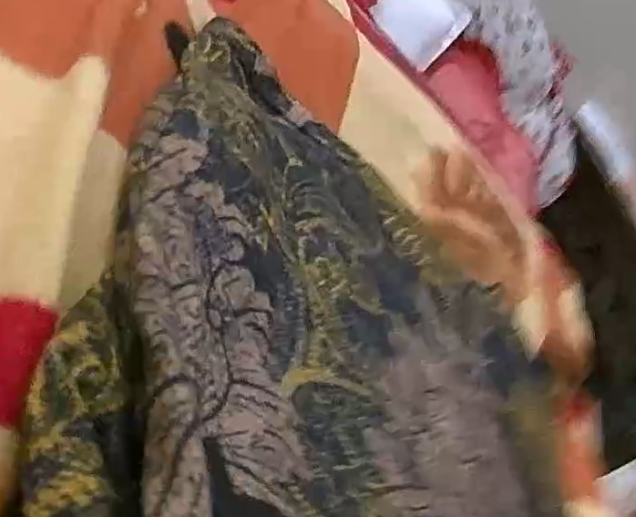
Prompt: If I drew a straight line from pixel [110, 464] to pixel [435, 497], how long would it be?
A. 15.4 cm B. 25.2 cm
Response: A.

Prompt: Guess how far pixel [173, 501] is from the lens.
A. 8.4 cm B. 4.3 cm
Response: A.

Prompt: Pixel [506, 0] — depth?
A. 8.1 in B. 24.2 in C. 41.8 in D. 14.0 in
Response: C.

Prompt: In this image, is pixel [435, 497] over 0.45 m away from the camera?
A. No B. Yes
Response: A.

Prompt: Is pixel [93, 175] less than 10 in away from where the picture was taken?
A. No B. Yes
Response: B.

